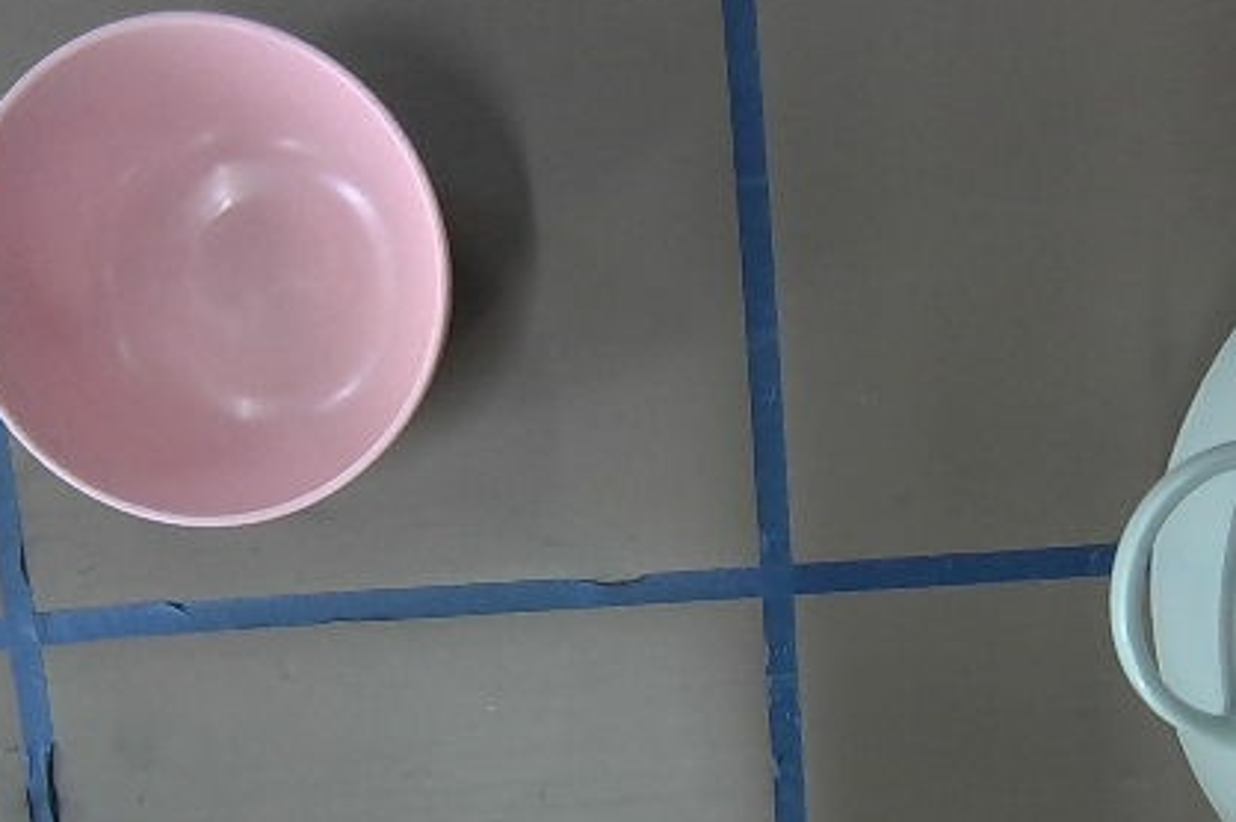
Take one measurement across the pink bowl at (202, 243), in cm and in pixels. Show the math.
True size ≈ 13.4 cm
Edge pixels: (22, 442), (370, 95)
Size in pixels = √((370 − 22)² + (442 − 95)²) = 491 px
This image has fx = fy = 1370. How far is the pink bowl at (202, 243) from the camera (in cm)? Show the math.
Distance = focal length × true size ÷ size in pixels = 1370 × 13.4 ÷ 491 = 37.4 cm
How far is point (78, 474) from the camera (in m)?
0.371
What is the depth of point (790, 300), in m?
0.415
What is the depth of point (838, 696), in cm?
43.1
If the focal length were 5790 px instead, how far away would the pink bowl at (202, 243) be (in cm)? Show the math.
Distance = focal length × true size ÷ size in pixels = 5790 × 13.4 ÷ 491 = 158.0 cm
